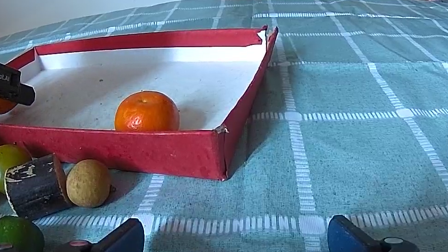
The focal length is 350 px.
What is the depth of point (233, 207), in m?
0.18
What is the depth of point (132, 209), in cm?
18.5
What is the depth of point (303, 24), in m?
0.47
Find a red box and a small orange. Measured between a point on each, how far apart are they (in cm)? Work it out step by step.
Red box: pixel (212, 71), depth ~ 33.3 cm
Small orange: pixel (143, 111), depth ~ 21.6 cm
Difference in the image plane ~ 6.1 cm
Depth difference = 33.3 - 21.6 = 11.7 cm
Straight-line distance = sqrt(difference in the image plane**2 + depth difference**2) = sqrt(6.1**2 + 11.7**2) = 13.2 cm
